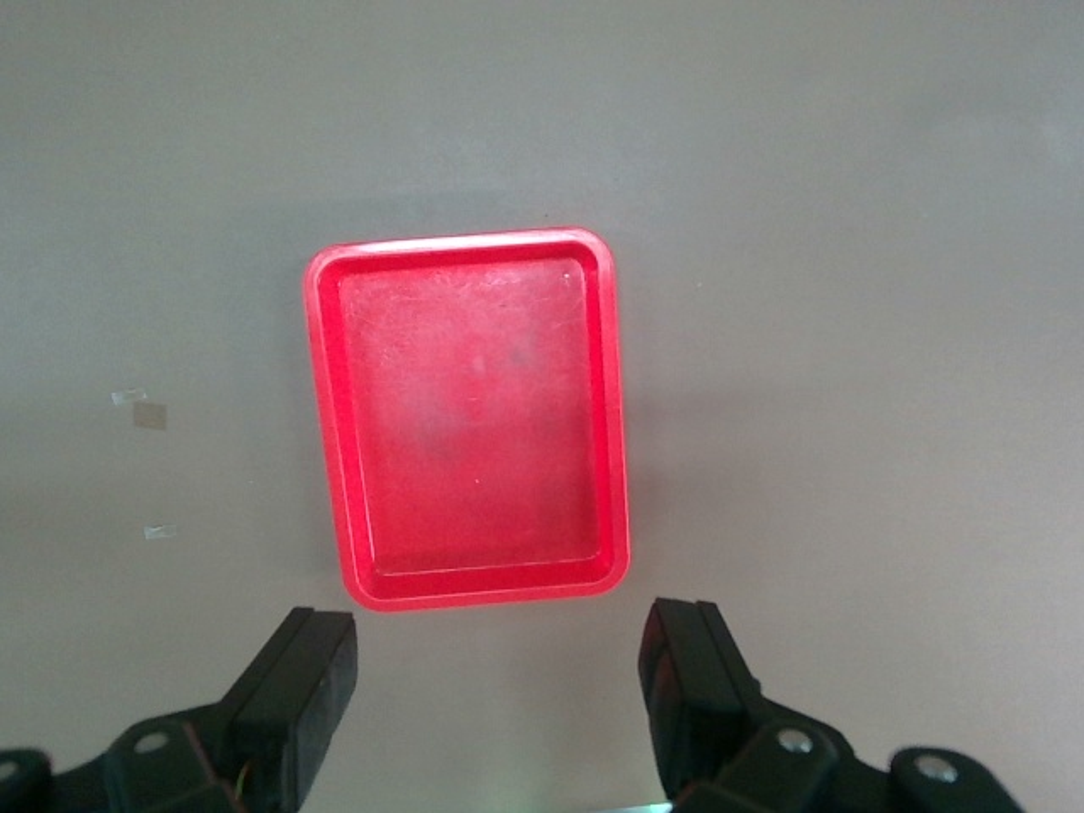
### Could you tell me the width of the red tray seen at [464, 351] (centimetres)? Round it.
26 cm.

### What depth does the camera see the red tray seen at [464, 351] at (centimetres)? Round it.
59 cm.

